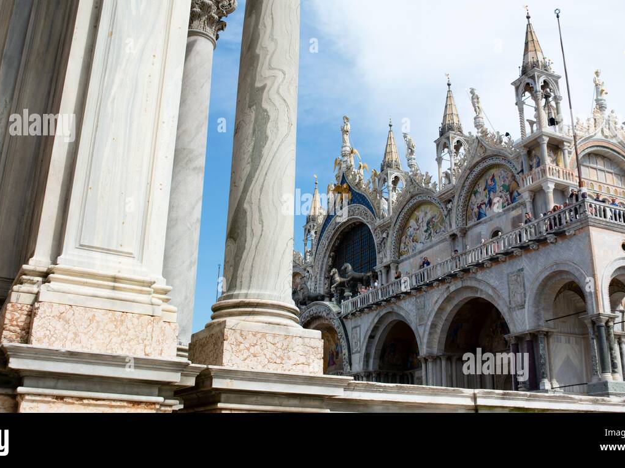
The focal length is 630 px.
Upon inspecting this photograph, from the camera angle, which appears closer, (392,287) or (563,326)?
(563,326)

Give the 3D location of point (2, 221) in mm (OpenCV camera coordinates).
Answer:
(-2458, -100, 5036)

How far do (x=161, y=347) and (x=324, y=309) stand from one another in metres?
26.9

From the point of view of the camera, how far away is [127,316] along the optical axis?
4.07 metres

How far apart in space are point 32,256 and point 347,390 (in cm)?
255

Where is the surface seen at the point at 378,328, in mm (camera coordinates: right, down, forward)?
(2841, 4039, 27162)

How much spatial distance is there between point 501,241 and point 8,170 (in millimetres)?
17758

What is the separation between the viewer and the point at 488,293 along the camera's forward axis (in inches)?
827

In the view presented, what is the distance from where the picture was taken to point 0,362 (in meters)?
3.68

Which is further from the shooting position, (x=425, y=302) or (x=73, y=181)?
(x=425, y=302)

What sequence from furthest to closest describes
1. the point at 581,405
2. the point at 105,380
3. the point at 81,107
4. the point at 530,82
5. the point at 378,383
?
the point at 530,82 → the point at 581,405 → the point at 378,383 → the point at 81,107 → the point at 105,380

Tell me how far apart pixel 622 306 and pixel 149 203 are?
70.9ft

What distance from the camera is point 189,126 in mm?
7568

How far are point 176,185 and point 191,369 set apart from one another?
353cm

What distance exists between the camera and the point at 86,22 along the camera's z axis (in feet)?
15.4

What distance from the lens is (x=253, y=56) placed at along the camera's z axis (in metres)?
5.65

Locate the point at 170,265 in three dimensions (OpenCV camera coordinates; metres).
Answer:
(-1.58, 0.35, 7.08)

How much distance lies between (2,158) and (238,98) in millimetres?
2039

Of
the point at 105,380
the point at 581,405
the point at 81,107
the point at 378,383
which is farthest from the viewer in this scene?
the point at 581,405

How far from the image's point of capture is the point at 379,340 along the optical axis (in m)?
27.2

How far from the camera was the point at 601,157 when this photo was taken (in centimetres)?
2373

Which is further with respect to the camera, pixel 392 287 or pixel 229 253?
pixel 392 287

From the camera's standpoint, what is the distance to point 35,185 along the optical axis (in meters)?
5.11
